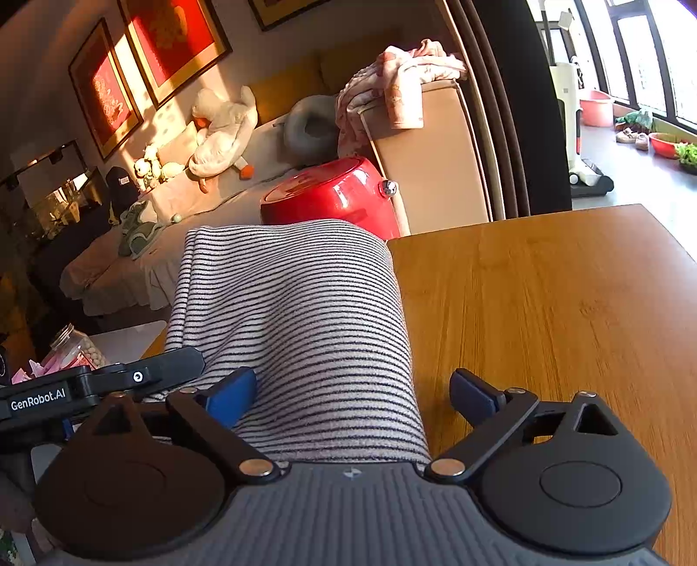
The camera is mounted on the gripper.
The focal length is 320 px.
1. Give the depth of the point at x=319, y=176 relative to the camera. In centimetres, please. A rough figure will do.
59 cm
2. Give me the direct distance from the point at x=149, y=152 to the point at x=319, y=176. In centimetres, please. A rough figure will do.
199 cm
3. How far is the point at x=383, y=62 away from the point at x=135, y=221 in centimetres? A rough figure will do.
190 cm
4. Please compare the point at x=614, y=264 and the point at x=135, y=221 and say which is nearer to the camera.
the point at x=614, y=264
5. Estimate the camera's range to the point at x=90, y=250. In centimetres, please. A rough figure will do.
181 cm
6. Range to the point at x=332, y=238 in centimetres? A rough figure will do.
20 cm
